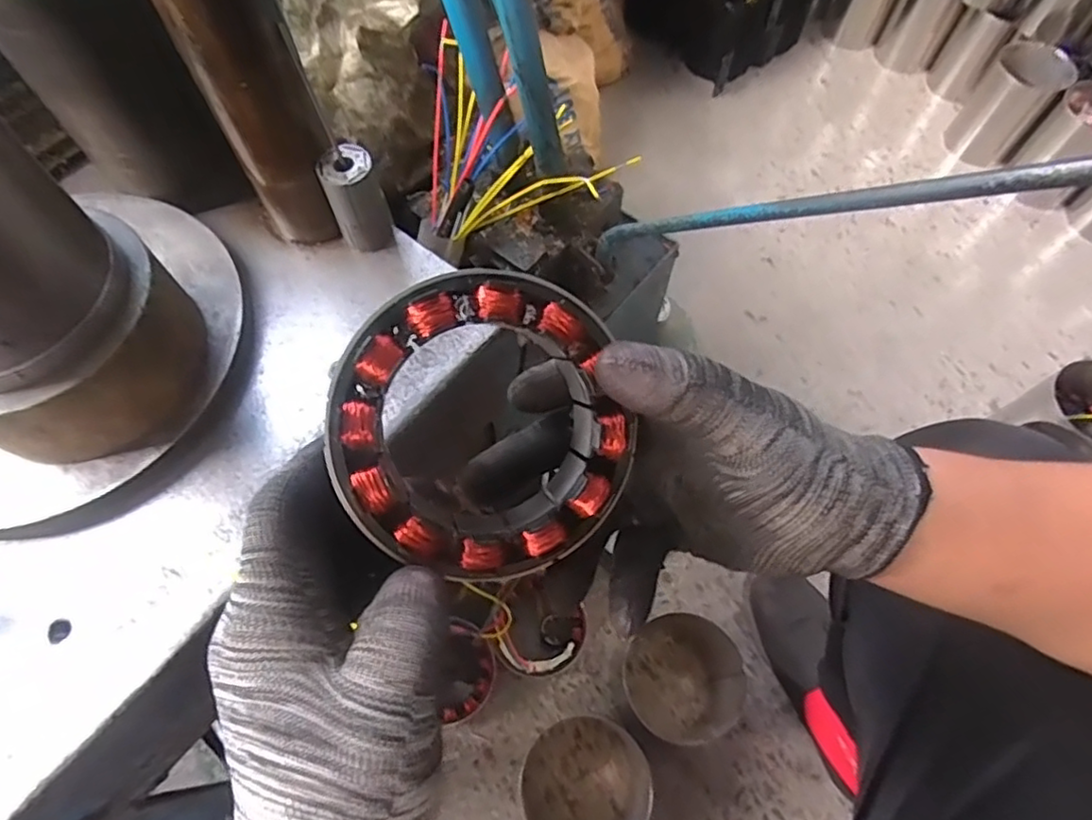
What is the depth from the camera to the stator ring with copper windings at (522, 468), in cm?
24.6
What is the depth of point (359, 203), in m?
0.45
